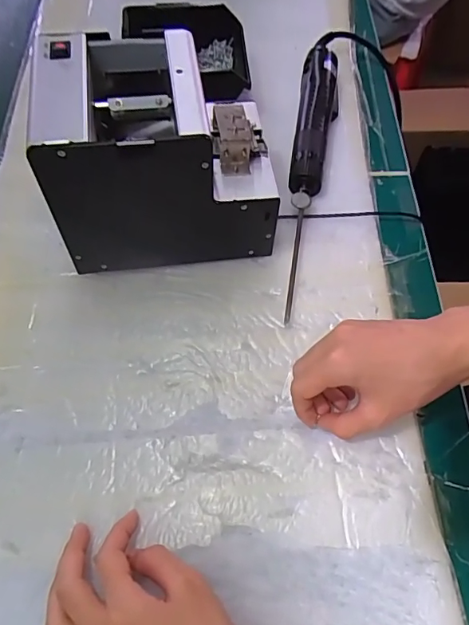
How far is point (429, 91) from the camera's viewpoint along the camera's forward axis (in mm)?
1104

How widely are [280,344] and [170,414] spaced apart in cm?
11.1

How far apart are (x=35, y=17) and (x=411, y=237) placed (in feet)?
2.00

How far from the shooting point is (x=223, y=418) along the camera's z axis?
377 mm

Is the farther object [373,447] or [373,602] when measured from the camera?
[373,447]

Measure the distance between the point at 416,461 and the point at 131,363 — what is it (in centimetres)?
24.4

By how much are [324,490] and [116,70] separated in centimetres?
37.5

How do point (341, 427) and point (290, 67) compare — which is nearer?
point (341, 427)

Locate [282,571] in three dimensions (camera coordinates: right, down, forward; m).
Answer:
(0.034, 0.182, 0.318)

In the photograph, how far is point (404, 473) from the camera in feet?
1.15

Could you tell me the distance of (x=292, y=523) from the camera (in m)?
0.33

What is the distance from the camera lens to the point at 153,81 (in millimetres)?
423

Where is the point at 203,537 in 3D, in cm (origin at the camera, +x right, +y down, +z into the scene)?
(-2.2, 16.1, 32.9)

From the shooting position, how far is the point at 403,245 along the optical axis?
0.48m

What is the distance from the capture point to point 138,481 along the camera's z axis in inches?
13.88

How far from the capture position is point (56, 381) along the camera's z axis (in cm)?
39.7

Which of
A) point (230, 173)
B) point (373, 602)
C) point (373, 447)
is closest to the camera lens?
point (373, 602)

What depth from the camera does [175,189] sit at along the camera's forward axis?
378 millimetres

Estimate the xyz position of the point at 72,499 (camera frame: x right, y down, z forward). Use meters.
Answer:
(-0.119, 0.139, 0.346)

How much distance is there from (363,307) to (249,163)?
0.529 ft

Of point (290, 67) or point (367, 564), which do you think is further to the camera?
point (290, 67)

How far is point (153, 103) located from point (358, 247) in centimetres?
22.5

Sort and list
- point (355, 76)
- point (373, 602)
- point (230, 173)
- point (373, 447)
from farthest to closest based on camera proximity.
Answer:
point (355, 76), point (230, 173), point (373, 447), point (373, 602)
